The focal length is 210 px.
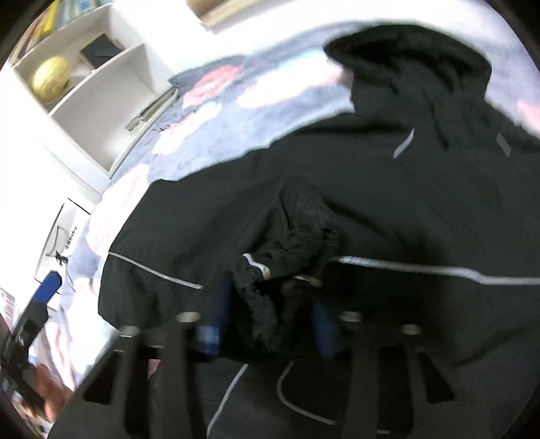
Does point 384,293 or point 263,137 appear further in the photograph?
point 263,137

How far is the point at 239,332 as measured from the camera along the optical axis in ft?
0.326

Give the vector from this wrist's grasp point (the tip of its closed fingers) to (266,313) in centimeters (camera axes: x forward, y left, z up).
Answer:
(-3.4, 0.1, -0.8)

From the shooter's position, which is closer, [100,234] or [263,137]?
[263,137]

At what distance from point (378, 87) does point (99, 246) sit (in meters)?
0.649

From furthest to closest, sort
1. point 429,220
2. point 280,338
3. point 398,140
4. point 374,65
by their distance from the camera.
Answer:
point 374,65 > point 398,140 > point 429,220 > point 280,338

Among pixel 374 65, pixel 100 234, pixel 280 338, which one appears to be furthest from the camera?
pixel 100 234

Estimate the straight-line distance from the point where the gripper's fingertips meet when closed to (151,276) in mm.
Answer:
113

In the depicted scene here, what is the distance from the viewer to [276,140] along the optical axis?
0.246 metres

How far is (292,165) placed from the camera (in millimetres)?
207

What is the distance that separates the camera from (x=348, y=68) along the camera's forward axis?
0.740ft

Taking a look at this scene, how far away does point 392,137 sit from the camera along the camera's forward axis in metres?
0.168

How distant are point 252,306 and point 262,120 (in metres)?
0.295

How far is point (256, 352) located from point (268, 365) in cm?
3.2

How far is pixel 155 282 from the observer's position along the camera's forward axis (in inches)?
6.40

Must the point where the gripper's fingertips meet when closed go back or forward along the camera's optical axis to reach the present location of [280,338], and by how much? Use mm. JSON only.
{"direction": "back", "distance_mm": 36}

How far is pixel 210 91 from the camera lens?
61.4 cm

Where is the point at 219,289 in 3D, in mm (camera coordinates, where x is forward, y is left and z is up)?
(95, 23, -32)

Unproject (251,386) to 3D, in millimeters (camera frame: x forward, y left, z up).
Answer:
(112, 10, -114)

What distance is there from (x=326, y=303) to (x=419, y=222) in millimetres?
98

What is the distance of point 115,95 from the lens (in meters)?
0.676

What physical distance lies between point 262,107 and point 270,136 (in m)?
0.106

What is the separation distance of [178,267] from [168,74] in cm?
107.2

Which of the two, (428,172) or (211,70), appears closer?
(428,172)

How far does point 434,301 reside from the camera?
90 millimetres

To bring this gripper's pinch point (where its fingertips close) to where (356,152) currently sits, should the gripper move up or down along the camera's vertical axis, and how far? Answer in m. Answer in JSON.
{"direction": "up", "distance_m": 0.106}

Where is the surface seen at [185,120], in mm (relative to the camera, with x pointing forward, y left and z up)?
(550, 251, 320)
